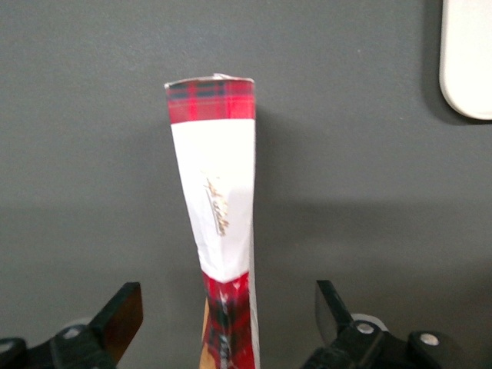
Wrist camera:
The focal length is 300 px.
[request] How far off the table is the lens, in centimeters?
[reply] The camera is at 23.7 centimeters.
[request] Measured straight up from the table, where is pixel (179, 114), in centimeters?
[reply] It's 10.6 centimeters up.
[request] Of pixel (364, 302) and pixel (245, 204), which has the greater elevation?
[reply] Pixel (245, 204) is higher.
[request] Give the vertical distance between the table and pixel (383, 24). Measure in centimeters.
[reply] Its height is 0.0 centimeters.
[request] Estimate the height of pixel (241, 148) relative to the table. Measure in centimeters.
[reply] It's 10.6 centimeters up.
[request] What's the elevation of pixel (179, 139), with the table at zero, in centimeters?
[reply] It's 10.6 centimeters up.
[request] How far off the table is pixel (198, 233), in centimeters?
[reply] Its height is 10.8 centimeters.
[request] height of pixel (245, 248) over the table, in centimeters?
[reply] It's 10.7 centimeters up.
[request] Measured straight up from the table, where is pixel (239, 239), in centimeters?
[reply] Its height is 10.9 centimeters.
